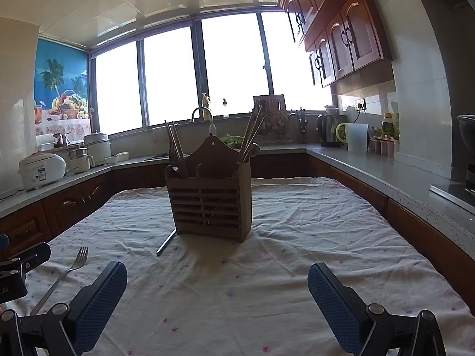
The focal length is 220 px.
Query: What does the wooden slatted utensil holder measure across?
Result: 15.6 cm wide.
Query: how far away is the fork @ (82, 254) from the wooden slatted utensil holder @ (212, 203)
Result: Just about 27.4 cm.
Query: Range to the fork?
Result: Estimated at 35.9 cm.
